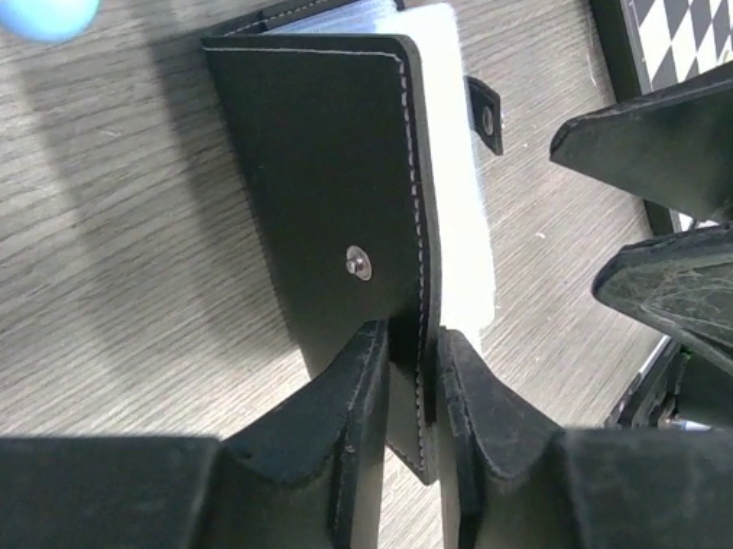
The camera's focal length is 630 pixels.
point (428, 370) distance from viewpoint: 140 mm
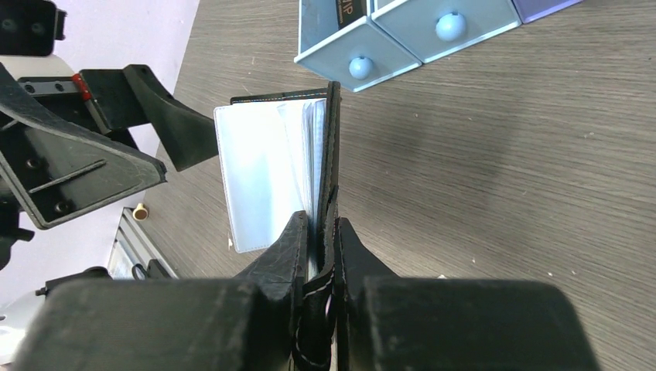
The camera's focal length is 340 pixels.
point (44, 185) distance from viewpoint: 192 mm
